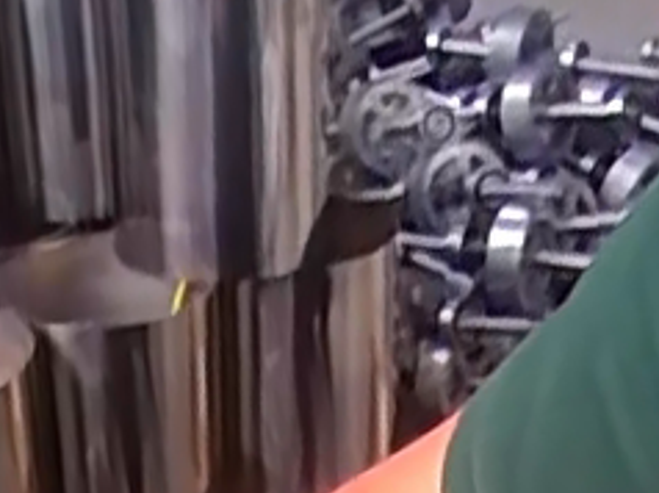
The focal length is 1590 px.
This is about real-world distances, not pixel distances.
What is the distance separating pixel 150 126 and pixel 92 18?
7.7 cm

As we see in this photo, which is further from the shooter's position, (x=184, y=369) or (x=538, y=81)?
(x=538, y=81)

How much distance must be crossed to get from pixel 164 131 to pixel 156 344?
4.96 inches

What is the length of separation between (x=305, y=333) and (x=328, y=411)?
67 mm

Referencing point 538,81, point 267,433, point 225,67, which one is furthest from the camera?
point 538,81

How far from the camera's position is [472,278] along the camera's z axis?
1.216 m

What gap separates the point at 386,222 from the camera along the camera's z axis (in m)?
0.964

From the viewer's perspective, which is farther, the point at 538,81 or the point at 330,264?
the point at 538,81

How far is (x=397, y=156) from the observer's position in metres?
1.264

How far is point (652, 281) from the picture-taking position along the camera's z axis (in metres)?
0.346

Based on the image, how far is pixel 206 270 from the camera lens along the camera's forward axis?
0.885 meters

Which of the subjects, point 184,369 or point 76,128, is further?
point 76,128

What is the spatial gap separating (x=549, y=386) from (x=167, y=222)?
1.761 feet

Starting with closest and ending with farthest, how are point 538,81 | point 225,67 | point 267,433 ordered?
point 225,67
point 267,433
point 538,81

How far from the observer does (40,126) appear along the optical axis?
104.4 centimetres

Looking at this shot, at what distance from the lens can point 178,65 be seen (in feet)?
2.806

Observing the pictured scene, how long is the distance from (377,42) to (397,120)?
16.26 inches

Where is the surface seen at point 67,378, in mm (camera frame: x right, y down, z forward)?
(-140, 70, 844)

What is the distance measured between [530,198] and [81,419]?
1.582 ft

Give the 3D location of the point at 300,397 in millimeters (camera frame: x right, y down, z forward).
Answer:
(-17, 90, 954)

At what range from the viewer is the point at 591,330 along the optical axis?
365 millimetres

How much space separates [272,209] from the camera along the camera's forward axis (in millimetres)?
884

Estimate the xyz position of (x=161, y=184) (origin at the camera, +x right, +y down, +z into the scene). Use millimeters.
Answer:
(-95, -35, 904)
